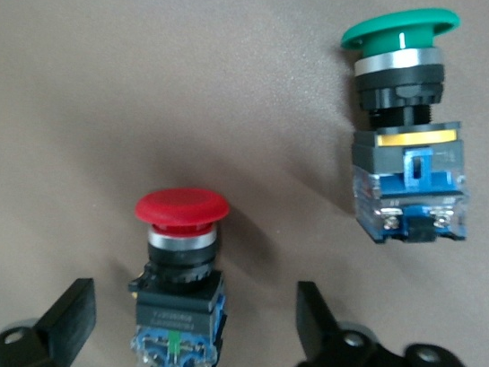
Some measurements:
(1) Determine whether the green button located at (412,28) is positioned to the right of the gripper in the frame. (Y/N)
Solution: Y
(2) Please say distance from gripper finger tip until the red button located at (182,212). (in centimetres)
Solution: about 5.0 cm
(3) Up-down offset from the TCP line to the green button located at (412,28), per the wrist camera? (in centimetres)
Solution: up: 11.0 cm
